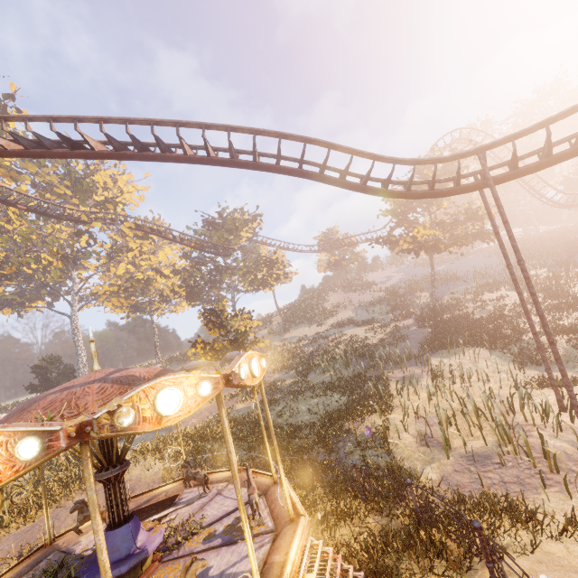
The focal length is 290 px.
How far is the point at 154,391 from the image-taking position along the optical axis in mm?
4027

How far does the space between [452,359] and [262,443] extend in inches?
509

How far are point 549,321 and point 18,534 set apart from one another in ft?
95.8

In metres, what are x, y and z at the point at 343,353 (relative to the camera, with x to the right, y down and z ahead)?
(4.61, 5.45, 24.38)

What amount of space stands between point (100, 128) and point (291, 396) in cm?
1626

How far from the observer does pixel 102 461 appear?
620cm

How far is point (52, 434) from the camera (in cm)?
329

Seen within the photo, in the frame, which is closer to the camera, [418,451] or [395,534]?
[395,534]

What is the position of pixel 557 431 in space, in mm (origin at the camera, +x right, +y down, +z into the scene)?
(7960, 4214, 8562)

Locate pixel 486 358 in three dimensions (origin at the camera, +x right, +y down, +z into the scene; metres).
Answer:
(12.03, 4.27, 17.62)

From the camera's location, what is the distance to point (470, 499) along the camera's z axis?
7480 millimetres

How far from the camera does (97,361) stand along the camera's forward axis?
6875mm

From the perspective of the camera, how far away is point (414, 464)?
965 cm

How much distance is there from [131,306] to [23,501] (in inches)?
1239

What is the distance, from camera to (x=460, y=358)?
18438 mm

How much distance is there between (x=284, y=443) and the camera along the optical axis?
13445 millimetres

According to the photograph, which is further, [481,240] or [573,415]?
[481,240]

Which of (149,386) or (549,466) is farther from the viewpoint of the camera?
(549,466)

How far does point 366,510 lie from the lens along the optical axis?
27.5 feet

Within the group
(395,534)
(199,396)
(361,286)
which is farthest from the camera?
(361,286)

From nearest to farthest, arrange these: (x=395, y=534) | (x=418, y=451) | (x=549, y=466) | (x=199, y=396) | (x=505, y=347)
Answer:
(x=199, y=396)
(x=395, y=534)
(x=549, y=466)
(x=418, y=451)
(x=505, y=347)

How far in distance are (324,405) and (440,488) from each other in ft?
28.7

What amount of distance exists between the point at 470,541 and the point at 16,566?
10.9m
